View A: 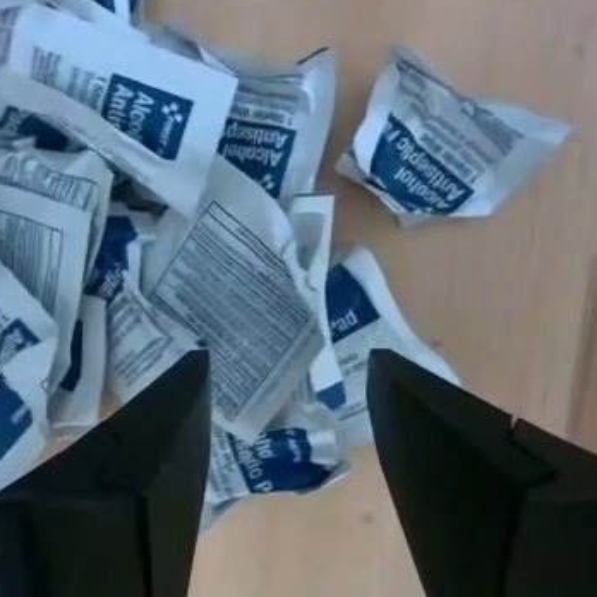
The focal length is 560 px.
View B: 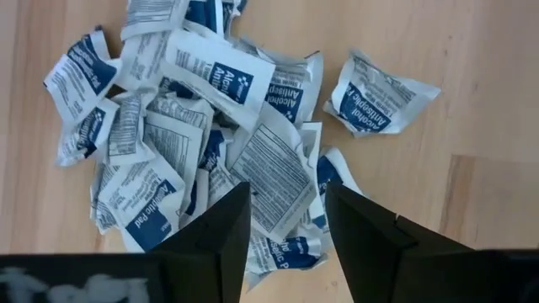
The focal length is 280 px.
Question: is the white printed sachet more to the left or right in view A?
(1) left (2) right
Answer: 2

